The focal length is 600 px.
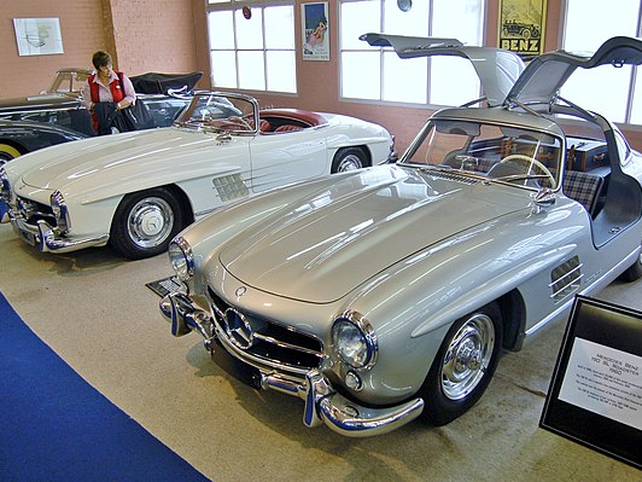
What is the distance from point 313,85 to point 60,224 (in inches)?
281

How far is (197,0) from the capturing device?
13222 mm

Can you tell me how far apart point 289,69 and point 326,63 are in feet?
4.45

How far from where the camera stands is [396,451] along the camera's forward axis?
2.71 meters

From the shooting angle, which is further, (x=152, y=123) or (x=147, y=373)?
(x=152, y=123)

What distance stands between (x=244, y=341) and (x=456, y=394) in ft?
3.44

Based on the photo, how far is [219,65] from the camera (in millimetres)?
13495

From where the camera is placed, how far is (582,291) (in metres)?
3.40

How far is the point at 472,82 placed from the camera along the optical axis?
879 cm

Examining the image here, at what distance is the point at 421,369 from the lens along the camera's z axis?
2484 mm

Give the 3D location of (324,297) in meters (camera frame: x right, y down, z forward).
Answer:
(0.01, 0.24, 2.53)

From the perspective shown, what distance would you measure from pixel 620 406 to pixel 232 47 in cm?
1204

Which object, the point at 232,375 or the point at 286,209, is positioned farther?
the point at 286,209

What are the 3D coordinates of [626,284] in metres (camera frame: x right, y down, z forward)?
(2.30, 0.33, 4.43)

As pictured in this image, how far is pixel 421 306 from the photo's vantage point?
2424mm

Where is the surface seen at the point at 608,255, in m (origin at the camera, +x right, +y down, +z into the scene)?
(1.78, 0.09, 3.64)

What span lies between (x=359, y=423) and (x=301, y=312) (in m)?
0.51

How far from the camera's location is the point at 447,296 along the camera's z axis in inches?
98.5

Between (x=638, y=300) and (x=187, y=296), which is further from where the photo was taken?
(x=638, y=300)

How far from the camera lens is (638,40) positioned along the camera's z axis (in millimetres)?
3239

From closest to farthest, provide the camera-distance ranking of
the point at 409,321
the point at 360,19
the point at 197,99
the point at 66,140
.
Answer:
the point at 409,321 → the point at 197,99 → the point at 66,140 → the point at 360,19

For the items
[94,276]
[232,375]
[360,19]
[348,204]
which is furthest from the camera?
[360,19]

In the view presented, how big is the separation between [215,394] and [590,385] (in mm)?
1877
